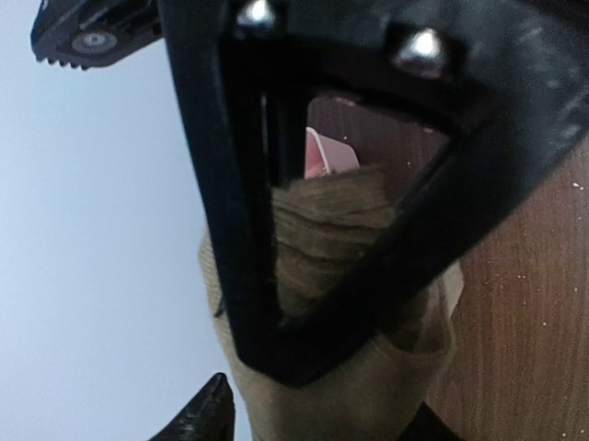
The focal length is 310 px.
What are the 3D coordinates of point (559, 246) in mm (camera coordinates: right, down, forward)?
(253, 17, 233)

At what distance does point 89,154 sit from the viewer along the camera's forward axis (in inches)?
18.62

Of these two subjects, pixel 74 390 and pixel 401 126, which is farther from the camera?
pixel 74 390

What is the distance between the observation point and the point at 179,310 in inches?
22.26

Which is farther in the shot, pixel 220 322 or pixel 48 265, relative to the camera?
pixel 48 265

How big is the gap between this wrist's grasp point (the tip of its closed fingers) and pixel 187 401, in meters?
0.596

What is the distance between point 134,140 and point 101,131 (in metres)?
0.071

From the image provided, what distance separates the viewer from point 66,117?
441 millimetres

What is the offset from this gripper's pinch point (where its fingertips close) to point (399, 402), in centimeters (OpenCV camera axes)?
(1.9, -1.7, -3.8)

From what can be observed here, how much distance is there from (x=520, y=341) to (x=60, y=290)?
67.5 cm

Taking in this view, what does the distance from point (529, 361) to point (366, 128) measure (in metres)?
0.357

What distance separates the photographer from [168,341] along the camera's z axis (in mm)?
543

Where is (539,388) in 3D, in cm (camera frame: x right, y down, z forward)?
(25.8, 17.2, 23.8)

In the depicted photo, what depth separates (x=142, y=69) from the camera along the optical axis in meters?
0.543

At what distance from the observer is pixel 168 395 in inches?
20.62

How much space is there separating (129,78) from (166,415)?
0.699 m

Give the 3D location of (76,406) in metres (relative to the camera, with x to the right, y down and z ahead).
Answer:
(-0.414, 0.324, 0.400)

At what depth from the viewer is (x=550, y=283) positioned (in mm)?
240

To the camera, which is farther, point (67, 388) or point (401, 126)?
point (67, 388)

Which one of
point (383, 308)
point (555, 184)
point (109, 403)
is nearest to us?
point (383, 308)

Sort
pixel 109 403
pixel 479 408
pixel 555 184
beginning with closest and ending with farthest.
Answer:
pixel 555 184, pixel 479 408, pixel 109 403

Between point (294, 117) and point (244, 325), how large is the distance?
4.7 cm

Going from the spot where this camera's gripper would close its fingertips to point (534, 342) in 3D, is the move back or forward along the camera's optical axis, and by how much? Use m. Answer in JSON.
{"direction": "forward", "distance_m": 0.156}

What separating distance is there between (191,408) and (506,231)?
1.057ft

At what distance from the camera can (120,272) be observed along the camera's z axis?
0.499m

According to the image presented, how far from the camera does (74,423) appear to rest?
1.272ft

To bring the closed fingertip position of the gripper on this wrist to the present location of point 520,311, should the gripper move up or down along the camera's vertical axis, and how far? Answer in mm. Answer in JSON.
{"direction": "down", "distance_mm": 34}
